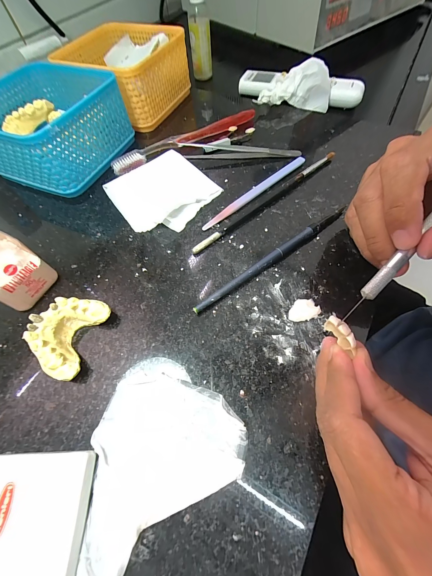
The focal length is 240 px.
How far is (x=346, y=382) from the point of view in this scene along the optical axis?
11.7 cm

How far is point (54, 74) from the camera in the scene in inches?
10.66

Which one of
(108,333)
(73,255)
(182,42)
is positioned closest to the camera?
(108,333)

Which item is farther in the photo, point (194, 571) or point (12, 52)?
point (12, 52)

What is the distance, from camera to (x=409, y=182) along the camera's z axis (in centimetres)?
11.9

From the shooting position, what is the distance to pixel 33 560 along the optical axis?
0.114m

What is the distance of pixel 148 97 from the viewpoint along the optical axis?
27.7 cm

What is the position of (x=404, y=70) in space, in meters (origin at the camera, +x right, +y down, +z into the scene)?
(0.455, -0.527, 0.568)

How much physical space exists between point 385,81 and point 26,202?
79.5 centimetres

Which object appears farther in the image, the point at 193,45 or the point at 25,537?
the point at 193,45

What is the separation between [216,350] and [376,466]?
0.100 m

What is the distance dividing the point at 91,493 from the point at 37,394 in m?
0.071

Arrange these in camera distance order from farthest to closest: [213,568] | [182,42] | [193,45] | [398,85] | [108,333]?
[398,85] → [193,45] → [182,42] → [108,333] → [213,568]

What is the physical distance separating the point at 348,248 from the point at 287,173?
0.349 feet

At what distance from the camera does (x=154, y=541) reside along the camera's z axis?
120mm

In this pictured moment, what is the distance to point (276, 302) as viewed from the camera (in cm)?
18.0

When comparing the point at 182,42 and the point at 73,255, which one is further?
the point at 182,42

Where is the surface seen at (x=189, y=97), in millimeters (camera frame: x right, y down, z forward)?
(-39, -282, 349)

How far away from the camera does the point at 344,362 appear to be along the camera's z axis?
4.94 inches

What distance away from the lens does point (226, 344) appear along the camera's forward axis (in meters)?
0.167

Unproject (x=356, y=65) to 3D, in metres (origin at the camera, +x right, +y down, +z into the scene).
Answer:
(0.269, -0.427, 0.452)

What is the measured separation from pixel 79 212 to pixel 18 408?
179mm

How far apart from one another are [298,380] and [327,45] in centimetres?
52.6
